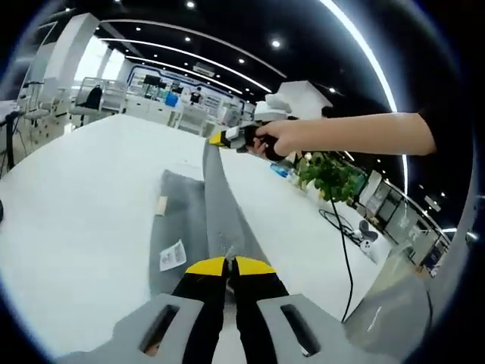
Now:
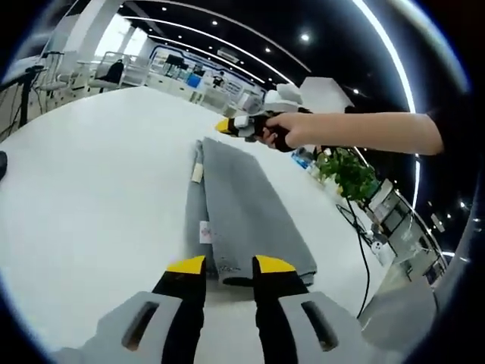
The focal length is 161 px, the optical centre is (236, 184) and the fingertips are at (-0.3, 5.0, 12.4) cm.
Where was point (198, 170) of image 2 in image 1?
[162, 202]
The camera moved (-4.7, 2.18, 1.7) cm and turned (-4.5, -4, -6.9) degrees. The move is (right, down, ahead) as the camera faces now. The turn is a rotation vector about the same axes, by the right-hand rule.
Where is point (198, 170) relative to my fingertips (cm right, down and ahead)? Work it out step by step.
Same point in image 1: (162, 202)
Lens distortion: too large to triangulate
Depth by eye ≈ 28.3 cm
Right of the camera = (x - centre x) × depth / focal length = (198 - 236) × 28.3 / 161 = -6.7 cm
Down from the camera = (y - centre y) × depth / focal length = (170 - 184) × 28.3 / 161 = -2.5 cm
Offset = (right, down, depth) - fingertips = (-6.7, -2.5, 28.3) - (-0.3, 5.0, 12.4) = (-6.4, -7.5, 15.9) cm
Between the fingers? no
